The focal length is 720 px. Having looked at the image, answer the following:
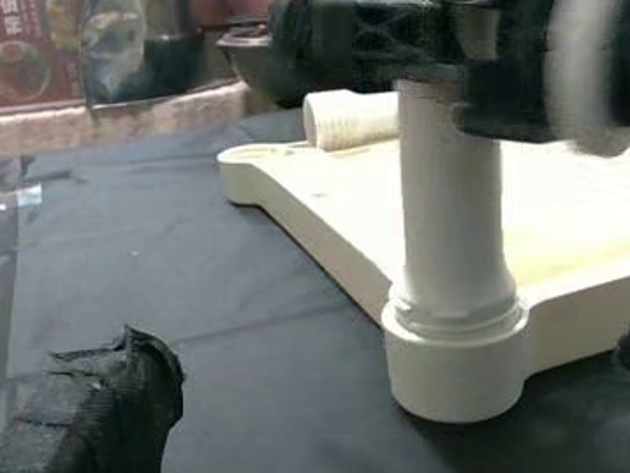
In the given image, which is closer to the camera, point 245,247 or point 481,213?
point 481,213

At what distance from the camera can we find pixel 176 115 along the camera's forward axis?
1220 mm

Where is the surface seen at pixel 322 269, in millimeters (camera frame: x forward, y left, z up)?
(415, -5, -20)

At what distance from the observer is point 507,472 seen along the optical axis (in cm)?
23.1

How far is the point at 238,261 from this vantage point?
0.444 m

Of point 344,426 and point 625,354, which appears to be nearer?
point 625,354

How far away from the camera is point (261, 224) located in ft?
1.662

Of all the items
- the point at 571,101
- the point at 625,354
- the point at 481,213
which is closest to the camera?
the point at 625,354

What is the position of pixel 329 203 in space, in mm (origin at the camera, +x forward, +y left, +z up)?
(408, -9, 18)

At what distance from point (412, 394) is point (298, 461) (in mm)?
47

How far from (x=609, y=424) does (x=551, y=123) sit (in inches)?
5.03

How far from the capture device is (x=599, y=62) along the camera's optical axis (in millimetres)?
161

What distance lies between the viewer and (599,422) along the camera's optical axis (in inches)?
9.84

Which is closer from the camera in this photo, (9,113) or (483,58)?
(483,58)

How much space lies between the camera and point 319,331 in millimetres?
343

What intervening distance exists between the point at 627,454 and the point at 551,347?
0.051 m

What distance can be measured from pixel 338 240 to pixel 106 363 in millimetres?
276

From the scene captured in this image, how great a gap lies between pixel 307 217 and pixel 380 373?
0.442ft

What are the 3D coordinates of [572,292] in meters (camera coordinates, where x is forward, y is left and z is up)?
(0.262, -0.096, -0.021)

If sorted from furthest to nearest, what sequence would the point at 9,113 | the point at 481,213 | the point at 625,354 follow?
1. the point at 9,113
2. the point at 481,213
3. the point at 625,354

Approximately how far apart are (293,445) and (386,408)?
40 millimetres

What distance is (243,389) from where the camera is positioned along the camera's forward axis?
300mm

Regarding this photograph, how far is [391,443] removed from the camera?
252mm
